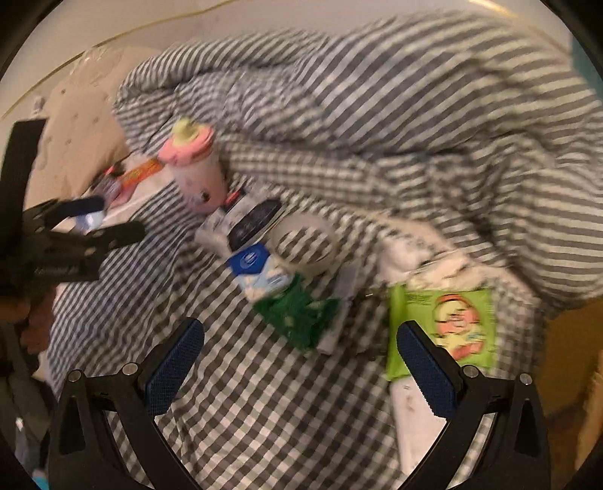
(1) Seen from the camera, which is farther off, pixel 443,304 or pixel 172,324? Return JSON.
Solution: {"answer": "pixel 172,324"}
(2) I want to know how far pixel 382,420 is from the camera. Use m. Return JSON.
Solution: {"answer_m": 0.175}
(3) Between pixel 278,175 and pixel 277,279, what's closest to the camera? Return JSON.
Solution: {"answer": "pixel 277,279"}
(4) Pixel 277,279 to pixel 360,280, how far? Use m. Return JSON.
Solution: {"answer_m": 0.100}
(5) What's the distance to pixel 282,112 from the camera position? Use m. Return JSON.
Solution: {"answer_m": 0.274}
